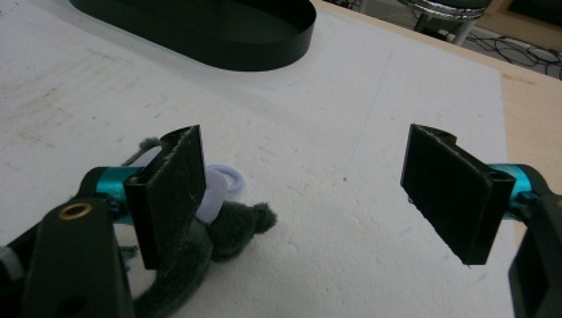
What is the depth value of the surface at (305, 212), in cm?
18.4 cm
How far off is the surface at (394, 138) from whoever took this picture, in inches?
9.4 in
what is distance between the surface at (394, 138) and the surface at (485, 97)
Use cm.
14.2 cm
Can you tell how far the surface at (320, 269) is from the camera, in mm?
161 mm
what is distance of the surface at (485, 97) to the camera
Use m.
0.299 m
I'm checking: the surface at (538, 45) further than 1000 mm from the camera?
Yes
